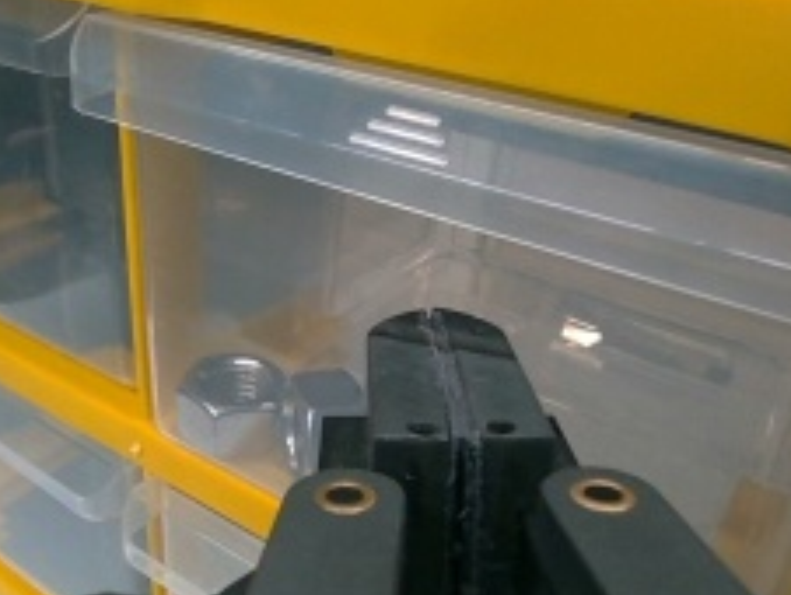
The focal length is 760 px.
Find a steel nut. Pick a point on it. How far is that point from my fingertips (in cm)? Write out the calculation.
Where the fingertips would meet: at (425, 373), depth ≈ 11.2 cm
Steel nut: at (229, 393), depth ≈ 14.6 cm
Forward = object depth − fingertip depth = 14.6 − 11.2 = 3.4 cm
Right of the fingertips ≈ -3.5 cm
Down from the fingertips ≈ 0.6 cm
Total distance = √(forward² + right² + down²) = √(3.4² + (-3.5)² + 0.6²) = 4.9 cm
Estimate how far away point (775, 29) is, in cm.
7.0
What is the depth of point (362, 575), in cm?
6.3
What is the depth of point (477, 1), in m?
0.084
